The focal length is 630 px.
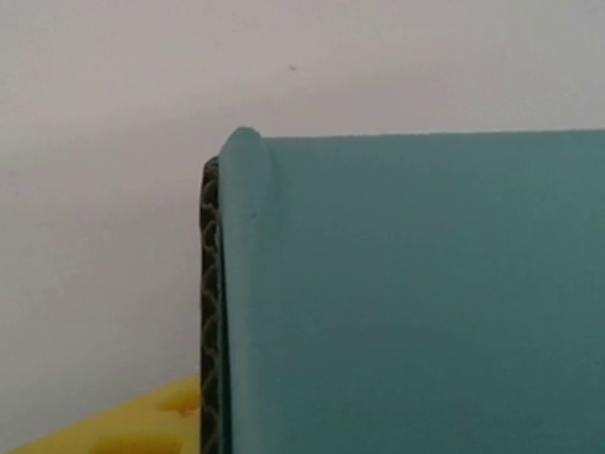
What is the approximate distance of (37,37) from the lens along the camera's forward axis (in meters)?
0.21

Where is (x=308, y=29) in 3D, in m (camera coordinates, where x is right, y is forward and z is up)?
(0.002, 0.212, 0.068)

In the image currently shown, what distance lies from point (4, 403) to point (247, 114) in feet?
0.34

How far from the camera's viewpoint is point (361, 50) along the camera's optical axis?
206mm

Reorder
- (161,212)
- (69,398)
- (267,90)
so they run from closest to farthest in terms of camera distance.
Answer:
(69,398)
(161,212)
(267,90)

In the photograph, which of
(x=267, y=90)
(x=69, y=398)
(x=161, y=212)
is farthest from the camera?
(x=267, y=90)

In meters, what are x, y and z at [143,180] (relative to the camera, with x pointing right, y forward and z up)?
(-0.046, 0.178, 0.013)

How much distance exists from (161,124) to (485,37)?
0.11 m

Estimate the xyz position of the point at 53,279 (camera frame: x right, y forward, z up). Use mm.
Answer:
(-65, 162, -14)

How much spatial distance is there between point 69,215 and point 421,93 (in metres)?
0.11

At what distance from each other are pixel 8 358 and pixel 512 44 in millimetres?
178

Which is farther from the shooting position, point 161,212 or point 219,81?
point 219,81

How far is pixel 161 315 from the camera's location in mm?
157

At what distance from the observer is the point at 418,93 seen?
0.646ft

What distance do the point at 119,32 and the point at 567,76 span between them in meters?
0.15

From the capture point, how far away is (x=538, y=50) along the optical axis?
0.21 m

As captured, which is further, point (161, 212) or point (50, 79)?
point (50, 79)

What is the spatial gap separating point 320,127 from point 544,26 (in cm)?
8.8

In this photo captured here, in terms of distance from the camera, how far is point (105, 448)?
0.244 ft

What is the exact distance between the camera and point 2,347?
0.15 m

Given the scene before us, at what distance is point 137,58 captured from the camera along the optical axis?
20.4cm

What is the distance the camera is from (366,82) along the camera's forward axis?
0.653 ft

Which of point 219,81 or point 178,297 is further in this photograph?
point 219,81
